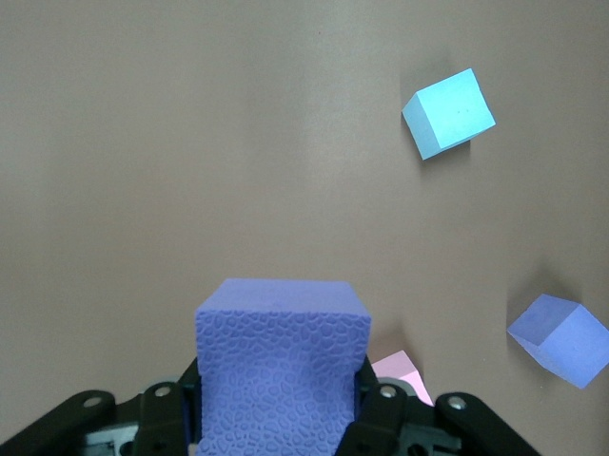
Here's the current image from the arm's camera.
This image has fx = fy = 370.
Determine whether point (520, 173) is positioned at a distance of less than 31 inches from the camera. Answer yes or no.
yes

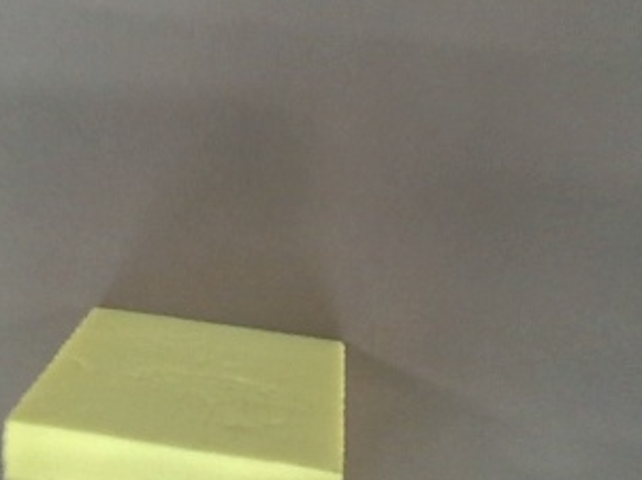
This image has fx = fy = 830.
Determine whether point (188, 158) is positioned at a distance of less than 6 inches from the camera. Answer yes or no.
no

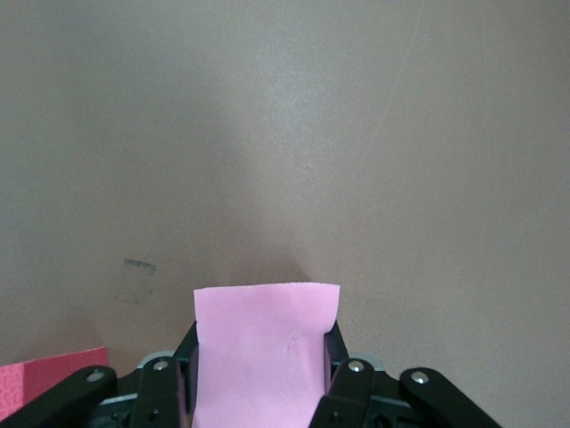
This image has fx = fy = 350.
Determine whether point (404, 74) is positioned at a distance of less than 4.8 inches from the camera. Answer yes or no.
no

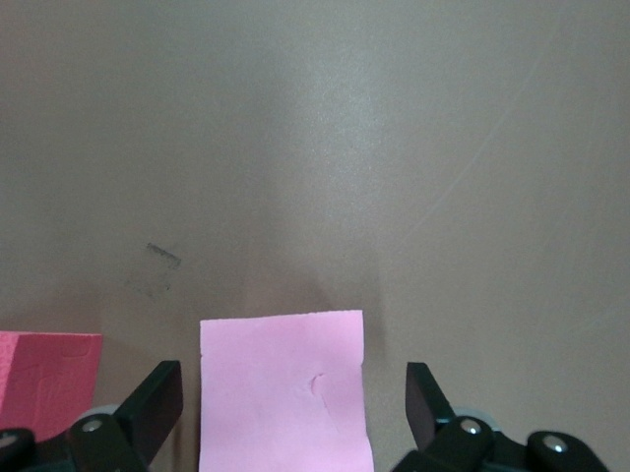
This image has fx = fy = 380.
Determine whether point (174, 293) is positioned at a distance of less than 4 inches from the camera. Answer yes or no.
no

